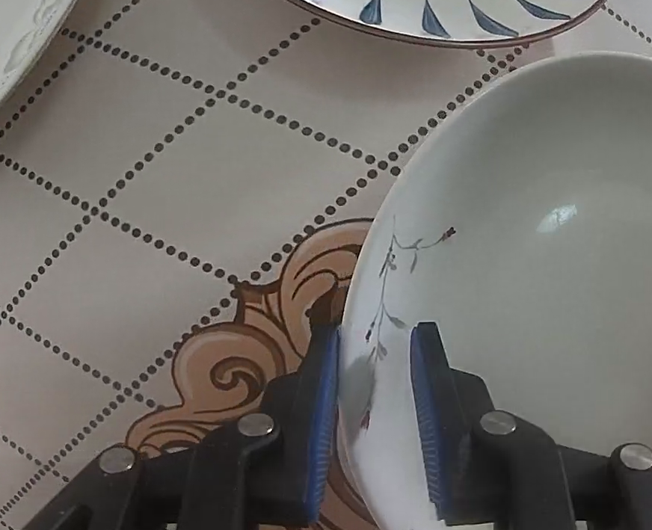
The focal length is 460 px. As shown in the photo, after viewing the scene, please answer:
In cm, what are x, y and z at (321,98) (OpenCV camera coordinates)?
(-0.2, -5.8, 15.2)

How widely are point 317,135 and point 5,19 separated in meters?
0.15

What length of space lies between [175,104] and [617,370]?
0.636 feet

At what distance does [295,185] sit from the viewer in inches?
6.07

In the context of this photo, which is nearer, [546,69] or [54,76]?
[546,69]

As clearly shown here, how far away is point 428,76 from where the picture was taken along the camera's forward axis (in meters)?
0.15

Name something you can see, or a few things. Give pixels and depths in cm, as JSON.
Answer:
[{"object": "tablecloth", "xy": [129, 275], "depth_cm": 15.4}, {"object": "pink-flower plate", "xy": [585, 247], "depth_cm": 14.1}]

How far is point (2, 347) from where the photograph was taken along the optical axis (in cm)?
15.4

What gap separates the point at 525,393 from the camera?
14.9 centimetres

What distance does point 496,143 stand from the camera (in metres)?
0.12

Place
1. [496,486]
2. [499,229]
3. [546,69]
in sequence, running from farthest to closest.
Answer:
[499,229]
[546,69]
[496,486]

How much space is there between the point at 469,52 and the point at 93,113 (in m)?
0.14

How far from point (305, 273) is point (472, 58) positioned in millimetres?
101

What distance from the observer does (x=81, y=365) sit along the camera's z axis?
0.512ft

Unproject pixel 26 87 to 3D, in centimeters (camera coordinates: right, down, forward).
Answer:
(-12.4, -6.7, 14.7)

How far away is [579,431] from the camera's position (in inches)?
5.90

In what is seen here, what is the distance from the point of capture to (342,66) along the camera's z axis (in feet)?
0.50

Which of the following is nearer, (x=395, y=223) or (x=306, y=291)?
(x=395, y=223)
